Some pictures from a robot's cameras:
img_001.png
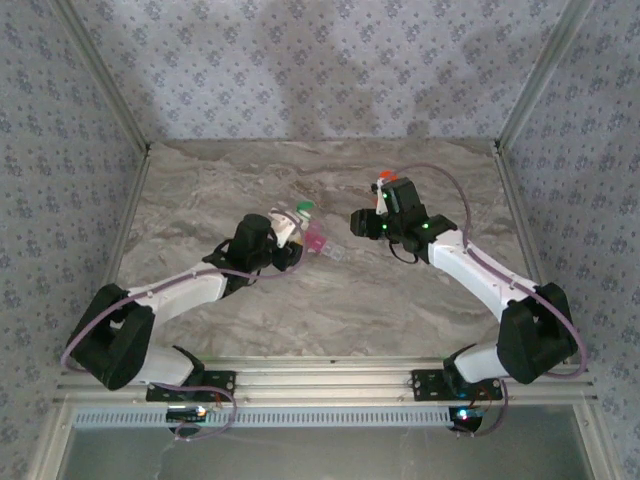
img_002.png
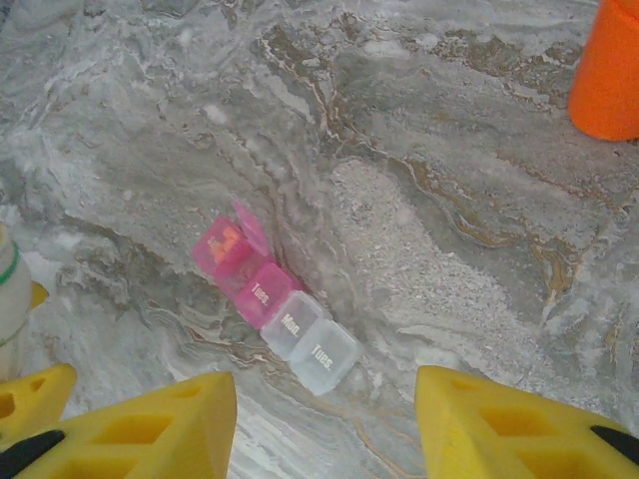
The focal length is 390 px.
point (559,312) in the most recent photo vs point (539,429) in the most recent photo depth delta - 5.7 in
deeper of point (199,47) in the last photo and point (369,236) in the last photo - point (199,47) in the last photo
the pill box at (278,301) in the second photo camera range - 10.0 in
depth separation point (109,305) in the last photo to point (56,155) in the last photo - 3.4 in
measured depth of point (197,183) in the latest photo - 13.3 in
